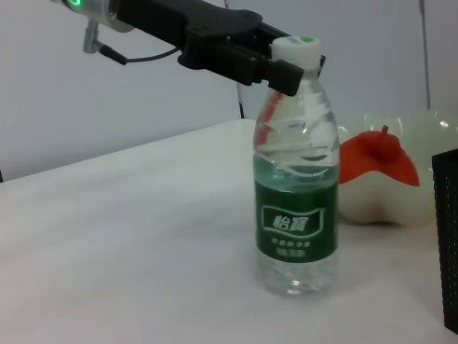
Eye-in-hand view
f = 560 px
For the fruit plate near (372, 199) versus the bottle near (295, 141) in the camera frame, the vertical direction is down.
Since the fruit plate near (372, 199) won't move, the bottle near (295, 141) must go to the right in the image to meet it.
